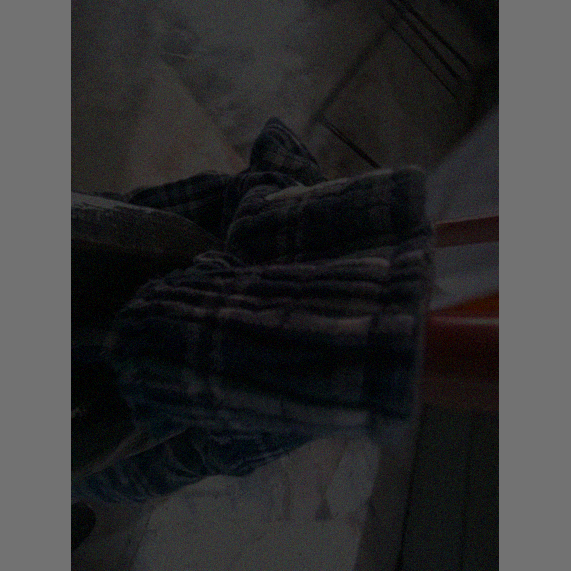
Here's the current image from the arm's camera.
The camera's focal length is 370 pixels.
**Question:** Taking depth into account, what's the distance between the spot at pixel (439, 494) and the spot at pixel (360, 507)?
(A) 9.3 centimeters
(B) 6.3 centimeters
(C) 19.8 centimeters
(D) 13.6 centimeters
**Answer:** C

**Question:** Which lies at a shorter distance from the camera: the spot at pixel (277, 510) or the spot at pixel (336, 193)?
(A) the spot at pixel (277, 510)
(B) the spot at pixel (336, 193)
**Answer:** B

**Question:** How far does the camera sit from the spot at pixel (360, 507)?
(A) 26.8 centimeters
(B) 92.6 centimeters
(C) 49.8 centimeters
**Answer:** B

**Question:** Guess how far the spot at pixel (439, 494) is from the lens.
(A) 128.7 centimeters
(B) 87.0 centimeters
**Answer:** B

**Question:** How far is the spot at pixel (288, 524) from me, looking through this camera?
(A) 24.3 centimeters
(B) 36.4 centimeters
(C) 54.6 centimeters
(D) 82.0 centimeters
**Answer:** D

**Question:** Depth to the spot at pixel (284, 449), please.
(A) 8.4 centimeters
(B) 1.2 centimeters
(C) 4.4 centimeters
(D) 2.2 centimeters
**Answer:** A

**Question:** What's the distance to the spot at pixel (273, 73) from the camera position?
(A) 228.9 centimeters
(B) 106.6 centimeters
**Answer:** B

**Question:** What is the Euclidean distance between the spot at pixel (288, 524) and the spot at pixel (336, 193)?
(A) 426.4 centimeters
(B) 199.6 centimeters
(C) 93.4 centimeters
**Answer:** C

